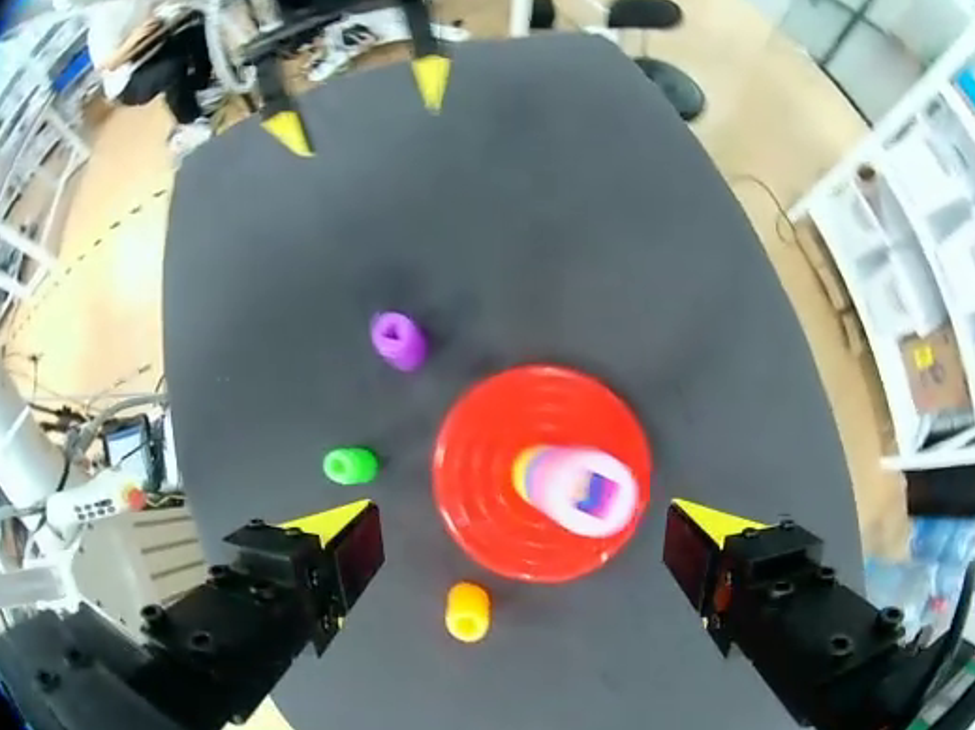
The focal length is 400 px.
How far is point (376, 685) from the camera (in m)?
0.25
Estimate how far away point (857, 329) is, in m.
1.15
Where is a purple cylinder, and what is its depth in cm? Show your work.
Pixel: (399, 338)
Edges: (383, 359), (413, 322)
Apparent size = √((413 - 383)² + (359 - 322)²) = 48 px
Real size ≈ 3.4 cm
Distance = focal length · real size / apparent size = 400 · 3.4 / 48 = 28.3 cm
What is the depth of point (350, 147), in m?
0.36
